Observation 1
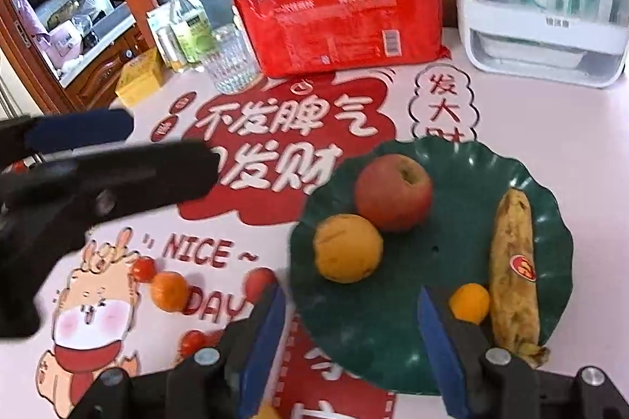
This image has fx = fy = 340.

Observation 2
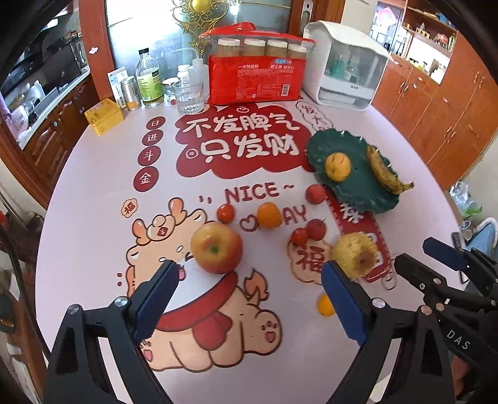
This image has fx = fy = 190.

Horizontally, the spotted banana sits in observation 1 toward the right.
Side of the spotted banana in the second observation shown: right.
